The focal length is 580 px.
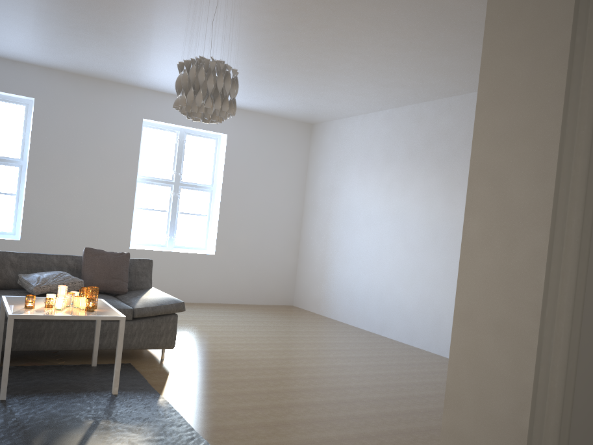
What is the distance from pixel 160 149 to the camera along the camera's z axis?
793 centimetres

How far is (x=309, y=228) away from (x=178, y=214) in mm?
1946

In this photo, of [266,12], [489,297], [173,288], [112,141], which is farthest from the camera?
[173,288]

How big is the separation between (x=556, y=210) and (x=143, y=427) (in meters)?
2.89

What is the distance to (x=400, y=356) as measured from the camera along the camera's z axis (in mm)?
5830

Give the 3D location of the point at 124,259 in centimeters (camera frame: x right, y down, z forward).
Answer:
(-154, 33, 513)

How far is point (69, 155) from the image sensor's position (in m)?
7.11

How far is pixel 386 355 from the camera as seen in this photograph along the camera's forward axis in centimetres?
582

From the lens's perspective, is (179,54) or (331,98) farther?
(331,98)

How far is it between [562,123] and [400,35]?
13.6 ft

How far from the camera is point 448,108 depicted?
6.36m

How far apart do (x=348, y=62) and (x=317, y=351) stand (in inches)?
110

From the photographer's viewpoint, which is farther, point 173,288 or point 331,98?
point 173,288

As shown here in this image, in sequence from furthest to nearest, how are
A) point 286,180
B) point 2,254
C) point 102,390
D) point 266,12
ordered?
1. point 286,180
2. point 2,254
3. point 266,12
4. point 102,390

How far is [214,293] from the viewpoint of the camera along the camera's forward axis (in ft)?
26.7

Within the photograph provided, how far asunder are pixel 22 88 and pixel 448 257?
5.29 metres

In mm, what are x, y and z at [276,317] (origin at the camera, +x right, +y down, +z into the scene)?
(-261, 1238, 7440)

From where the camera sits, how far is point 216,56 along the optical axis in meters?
5.71

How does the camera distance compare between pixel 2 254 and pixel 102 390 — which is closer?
pixel 102 390

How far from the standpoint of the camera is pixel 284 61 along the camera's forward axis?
222 inches

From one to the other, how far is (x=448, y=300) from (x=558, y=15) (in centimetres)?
559

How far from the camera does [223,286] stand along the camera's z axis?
8.21 m

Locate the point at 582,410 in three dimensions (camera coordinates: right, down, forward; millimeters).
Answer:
(381, 250, 767)
